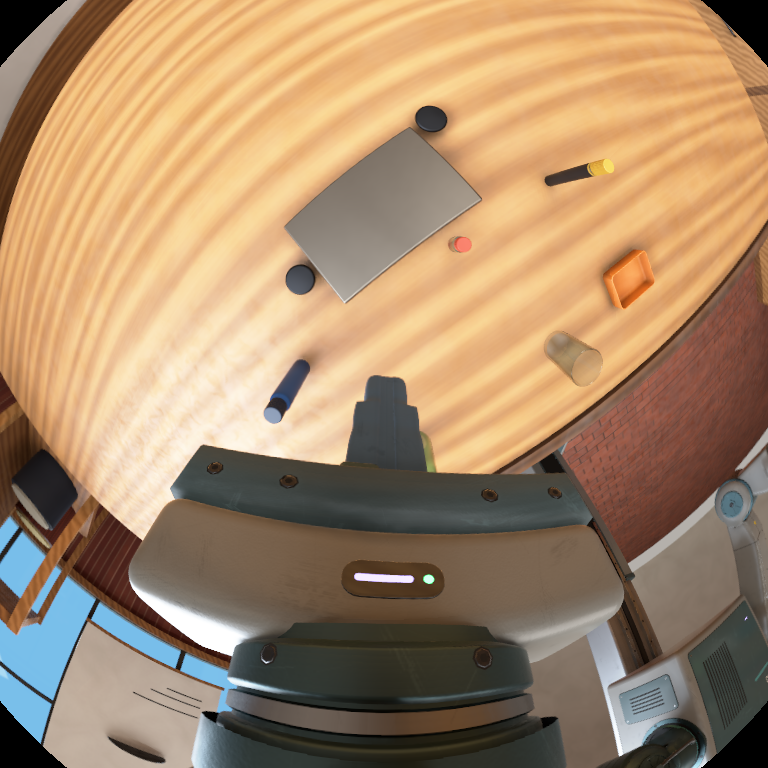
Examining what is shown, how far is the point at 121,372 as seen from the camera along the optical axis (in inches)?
16.80

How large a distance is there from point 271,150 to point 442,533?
433mm

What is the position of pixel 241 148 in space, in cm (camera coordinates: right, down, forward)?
(-18.9, -31.2, 28.0)

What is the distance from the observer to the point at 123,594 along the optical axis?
1276 mm

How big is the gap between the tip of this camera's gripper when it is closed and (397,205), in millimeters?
240

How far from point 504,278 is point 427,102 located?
26.1cm

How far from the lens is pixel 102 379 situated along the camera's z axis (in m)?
0.43

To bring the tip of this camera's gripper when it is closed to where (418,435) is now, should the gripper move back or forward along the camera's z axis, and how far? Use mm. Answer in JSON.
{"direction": "back", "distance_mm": 51}

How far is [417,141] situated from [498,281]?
208 millimetres

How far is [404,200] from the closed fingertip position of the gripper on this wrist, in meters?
0.24

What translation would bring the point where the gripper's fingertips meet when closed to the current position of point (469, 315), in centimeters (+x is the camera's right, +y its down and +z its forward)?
(11.5, -9.7, 22.3)

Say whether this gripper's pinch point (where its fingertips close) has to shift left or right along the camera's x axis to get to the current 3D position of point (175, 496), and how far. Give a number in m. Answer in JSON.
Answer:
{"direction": "left", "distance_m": 0.053}

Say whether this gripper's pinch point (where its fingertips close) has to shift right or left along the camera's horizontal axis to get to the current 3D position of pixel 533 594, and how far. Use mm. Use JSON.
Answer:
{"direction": "right", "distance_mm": 29}

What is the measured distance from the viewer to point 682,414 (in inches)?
52.28

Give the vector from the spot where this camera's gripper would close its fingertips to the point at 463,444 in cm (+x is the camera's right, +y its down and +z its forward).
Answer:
(13.2, 9.7, 32.0)

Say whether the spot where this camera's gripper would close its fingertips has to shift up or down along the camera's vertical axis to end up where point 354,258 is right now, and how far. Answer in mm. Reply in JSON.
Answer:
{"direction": "up", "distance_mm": 145}

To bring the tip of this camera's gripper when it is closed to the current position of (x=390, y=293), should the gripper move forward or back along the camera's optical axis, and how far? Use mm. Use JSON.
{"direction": "forward", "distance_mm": 212}

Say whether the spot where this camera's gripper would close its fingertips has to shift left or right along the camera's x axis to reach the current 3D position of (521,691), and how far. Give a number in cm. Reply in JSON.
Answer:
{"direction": "right", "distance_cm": 2.4}

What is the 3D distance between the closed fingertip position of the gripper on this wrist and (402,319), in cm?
24.6

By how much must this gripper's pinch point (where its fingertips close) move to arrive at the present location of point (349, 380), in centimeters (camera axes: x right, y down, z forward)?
(-5.0, -1.0, 26.8)
